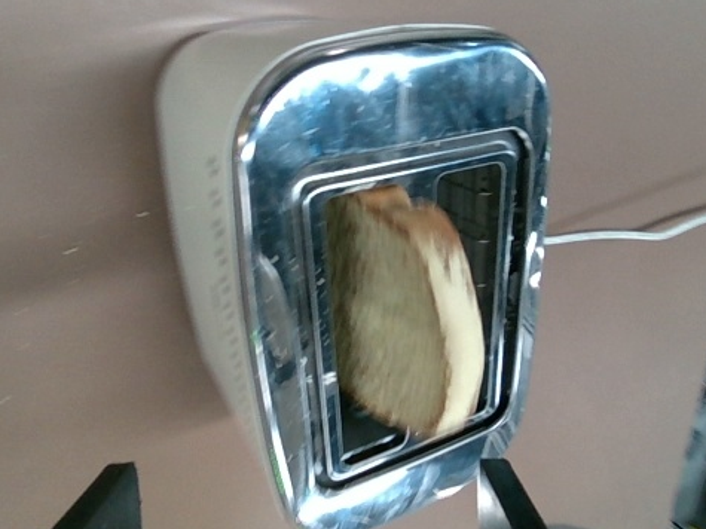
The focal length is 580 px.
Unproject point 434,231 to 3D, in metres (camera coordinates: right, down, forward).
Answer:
(0.029, -0.012, 0.207)

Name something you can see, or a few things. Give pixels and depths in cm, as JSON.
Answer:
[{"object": "toaster", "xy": [208, 199], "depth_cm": 23.4}, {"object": "bread", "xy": [402, 311], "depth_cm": 22.2}]

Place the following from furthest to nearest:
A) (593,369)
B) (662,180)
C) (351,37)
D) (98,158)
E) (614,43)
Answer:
(593,369) → (662,180) → (614,43) → (98,158) → (351,37)

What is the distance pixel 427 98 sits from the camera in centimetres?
22.0

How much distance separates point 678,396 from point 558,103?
1.644 ft

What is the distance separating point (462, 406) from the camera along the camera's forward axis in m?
0.224

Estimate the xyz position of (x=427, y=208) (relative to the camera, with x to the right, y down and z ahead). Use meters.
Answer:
(0.028, -0.021, 0.217)

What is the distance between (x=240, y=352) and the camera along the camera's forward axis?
9.48 inches

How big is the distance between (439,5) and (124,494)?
381 millimetres

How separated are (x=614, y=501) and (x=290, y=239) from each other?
2.580 ft

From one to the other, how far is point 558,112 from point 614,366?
0.339 meters

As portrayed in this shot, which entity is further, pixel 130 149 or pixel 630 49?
pixel 630 49

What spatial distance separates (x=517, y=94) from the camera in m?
0.241

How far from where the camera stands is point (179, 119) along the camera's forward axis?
29.5cm

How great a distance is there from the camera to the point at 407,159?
22.6cm

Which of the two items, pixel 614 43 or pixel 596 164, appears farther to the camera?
pixel 596 164

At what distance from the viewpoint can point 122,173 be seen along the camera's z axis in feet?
1.158

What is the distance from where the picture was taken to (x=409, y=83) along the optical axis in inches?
8.46
